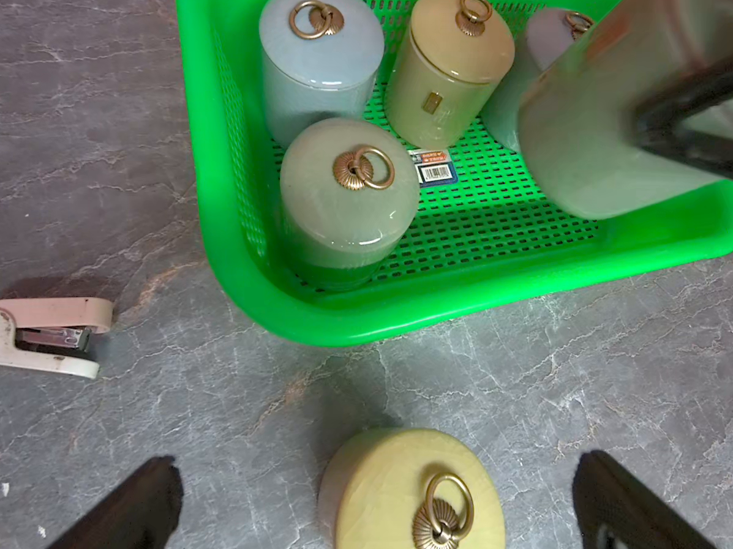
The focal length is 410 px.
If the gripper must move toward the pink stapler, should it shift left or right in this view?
left
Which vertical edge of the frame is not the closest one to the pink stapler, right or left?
right
